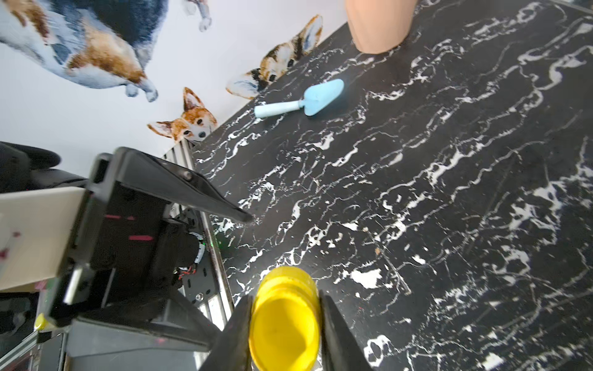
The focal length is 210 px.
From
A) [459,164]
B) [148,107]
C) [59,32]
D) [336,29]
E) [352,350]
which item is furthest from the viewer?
[336,29]

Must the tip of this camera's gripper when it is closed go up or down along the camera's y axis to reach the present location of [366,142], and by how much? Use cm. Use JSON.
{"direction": "up", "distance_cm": 12.6}

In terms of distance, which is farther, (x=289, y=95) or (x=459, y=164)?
(x=289, y=95)

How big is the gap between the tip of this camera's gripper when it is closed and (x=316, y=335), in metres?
0.022

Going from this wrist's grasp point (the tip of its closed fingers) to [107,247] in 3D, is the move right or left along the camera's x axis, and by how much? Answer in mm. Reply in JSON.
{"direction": "left", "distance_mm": 108}

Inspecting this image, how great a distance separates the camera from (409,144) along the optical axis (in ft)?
1.124

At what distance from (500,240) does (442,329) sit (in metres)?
0.127

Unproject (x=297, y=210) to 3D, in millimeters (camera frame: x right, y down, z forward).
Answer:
(17, 39, 383)

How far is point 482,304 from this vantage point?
0.812ft

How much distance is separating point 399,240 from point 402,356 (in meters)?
0.134

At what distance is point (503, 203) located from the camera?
10.66 inches

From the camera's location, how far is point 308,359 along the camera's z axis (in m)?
0.075

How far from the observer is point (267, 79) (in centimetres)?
57.6

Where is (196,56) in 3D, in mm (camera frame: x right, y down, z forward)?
(-202, -272, 459)

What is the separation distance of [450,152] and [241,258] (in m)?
0.388

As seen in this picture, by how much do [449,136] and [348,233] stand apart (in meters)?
0.210

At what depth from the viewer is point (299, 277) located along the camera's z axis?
0.091m

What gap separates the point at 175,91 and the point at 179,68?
54mm

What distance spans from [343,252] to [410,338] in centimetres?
12.5

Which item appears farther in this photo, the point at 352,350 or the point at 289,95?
the point at 289,95

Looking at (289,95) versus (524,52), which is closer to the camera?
(524,52)

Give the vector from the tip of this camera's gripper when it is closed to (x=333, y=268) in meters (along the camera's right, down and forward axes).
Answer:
(0.071, 0.067, 0.230)

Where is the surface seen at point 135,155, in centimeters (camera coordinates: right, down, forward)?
(-8.8, -1.8, 12.0)

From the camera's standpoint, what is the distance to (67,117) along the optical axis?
436mm

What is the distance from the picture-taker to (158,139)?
559 mm

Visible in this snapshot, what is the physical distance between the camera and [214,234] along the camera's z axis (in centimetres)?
43.8

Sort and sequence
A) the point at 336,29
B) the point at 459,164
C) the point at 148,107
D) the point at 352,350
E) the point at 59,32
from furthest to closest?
the point at 336,29, the point at 148,107, the point at 59,32, the point at 459,164, the point at 352,350
